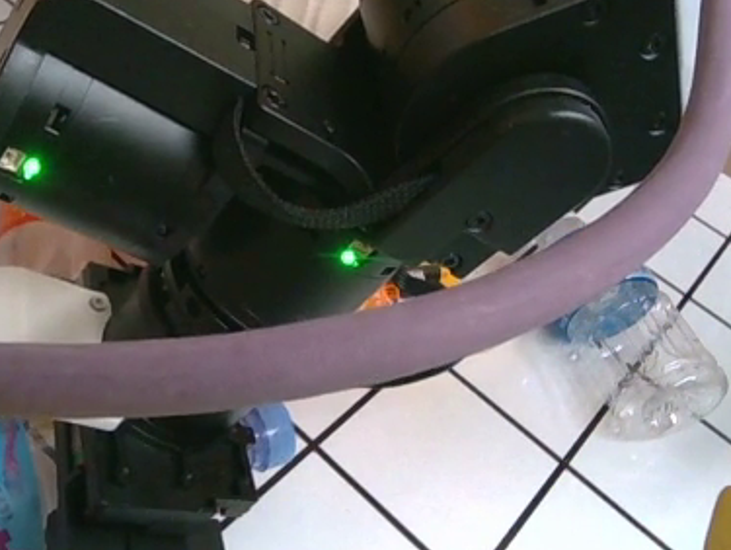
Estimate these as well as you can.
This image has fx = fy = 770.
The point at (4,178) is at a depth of 0.171 m.
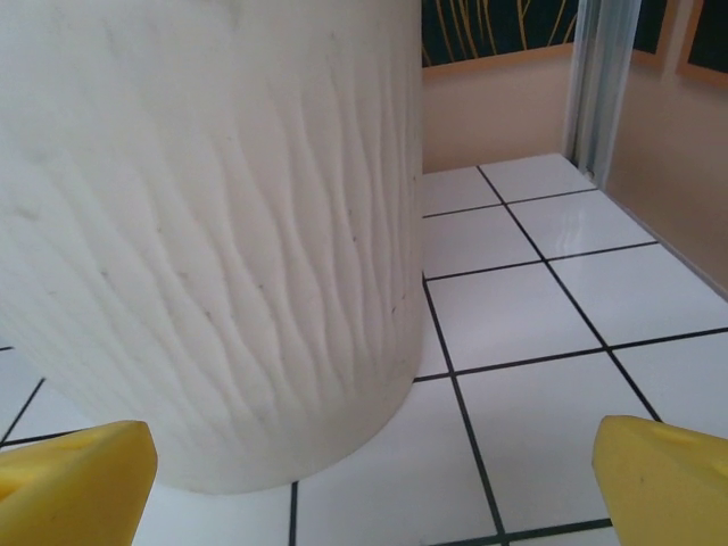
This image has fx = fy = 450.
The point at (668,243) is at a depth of 0.422 m.
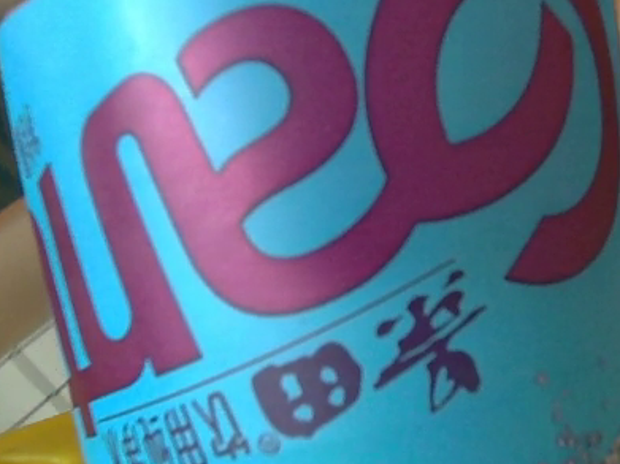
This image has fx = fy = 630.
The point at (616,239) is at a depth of 0.059 m.
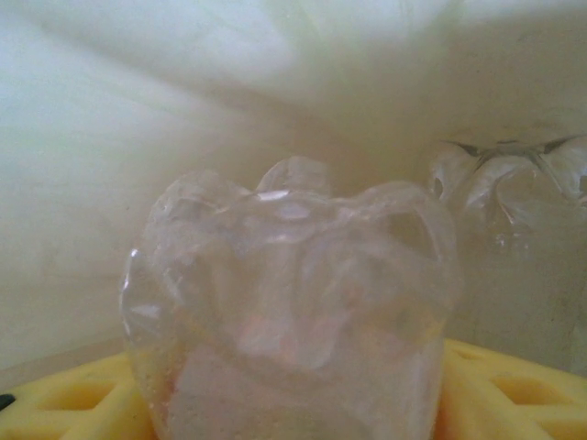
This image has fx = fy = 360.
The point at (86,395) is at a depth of 0.071 m.
